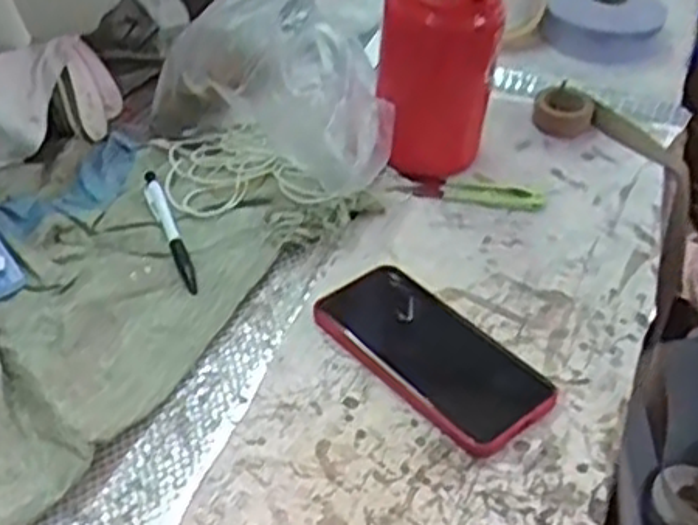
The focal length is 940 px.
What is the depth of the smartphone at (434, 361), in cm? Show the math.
Edge pixels: (347, 284), (523, 430)
True span parallel to the image plane ~ 15.1 cm
Span in the image = sqrt((523 - 347)**2 + (430 - 284)**2) = 229 px
Depth = focal length * true span / span in the image = 940 * 15.1 / 229 = 62.0 cm
